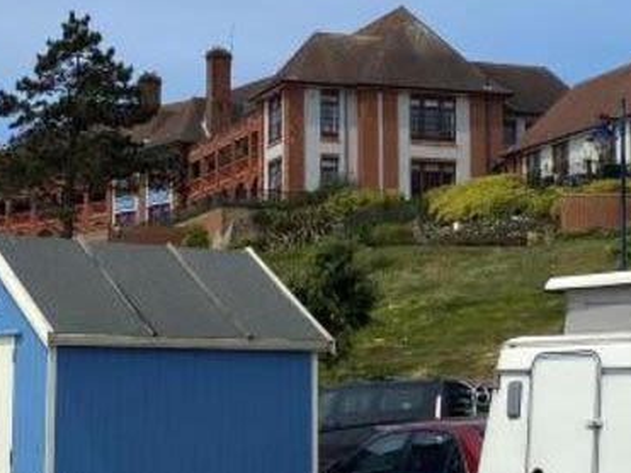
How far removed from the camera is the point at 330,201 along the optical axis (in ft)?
211

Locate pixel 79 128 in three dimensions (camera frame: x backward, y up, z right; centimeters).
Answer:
(-6732, 498, -1087)

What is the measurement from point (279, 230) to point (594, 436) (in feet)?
172

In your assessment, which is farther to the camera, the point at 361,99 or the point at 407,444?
the point at 361,99

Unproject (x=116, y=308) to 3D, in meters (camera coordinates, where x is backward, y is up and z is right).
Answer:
(-14.33, -0.71, -1.96)

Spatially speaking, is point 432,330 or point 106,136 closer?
point 432,330

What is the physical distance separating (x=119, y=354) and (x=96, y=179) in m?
52.8

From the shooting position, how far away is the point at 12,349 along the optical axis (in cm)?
1421

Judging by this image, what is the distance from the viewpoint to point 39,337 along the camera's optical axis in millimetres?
13705

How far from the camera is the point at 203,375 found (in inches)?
572

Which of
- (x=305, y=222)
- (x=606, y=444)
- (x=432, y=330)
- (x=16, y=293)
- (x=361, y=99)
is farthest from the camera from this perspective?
(x=361, y=99)

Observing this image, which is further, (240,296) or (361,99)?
(361,99)

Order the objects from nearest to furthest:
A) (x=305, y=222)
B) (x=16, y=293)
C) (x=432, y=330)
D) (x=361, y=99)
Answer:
1. (x=16, y=293)
2. (x=432, y=330)
3. (x=305, y=222)
4. (x=361, y=99)

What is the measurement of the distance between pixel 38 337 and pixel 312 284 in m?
22.0

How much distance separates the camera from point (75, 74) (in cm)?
6797

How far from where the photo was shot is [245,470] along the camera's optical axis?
14.7m

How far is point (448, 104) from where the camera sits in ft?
254

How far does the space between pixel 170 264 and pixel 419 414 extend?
5.76 m

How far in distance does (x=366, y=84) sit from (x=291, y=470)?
6086 centimetres

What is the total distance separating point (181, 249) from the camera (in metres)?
16.0

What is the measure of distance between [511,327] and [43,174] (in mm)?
32606

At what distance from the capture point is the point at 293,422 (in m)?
15.1

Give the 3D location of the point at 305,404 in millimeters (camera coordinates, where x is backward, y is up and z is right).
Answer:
(-15289, -1748, -106)
